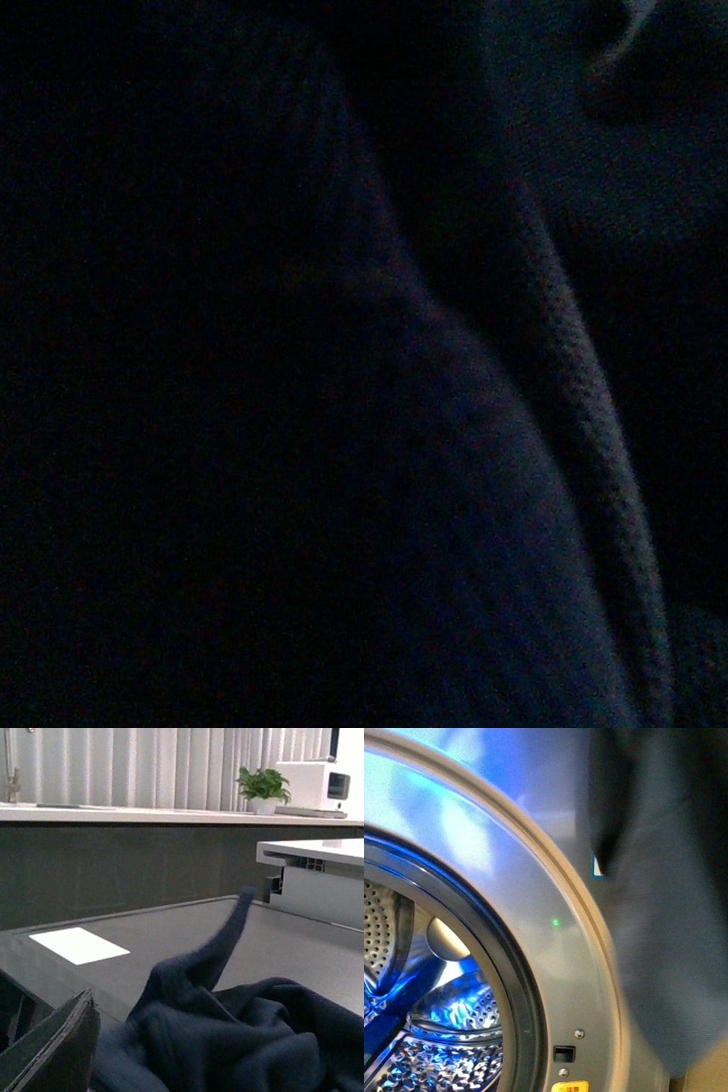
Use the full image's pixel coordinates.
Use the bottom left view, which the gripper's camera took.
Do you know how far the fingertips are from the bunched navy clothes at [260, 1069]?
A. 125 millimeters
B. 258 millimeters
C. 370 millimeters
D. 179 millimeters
A. 125 millimeters
